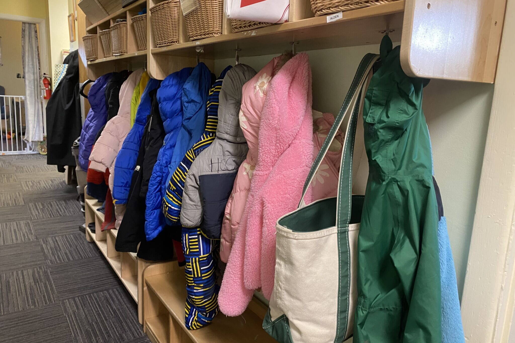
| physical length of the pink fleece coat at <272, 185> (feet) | 2 |
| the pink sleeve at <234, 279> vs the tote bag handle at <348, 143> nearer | tote bag handle |
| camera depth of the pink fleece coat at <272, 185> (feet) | 4 |
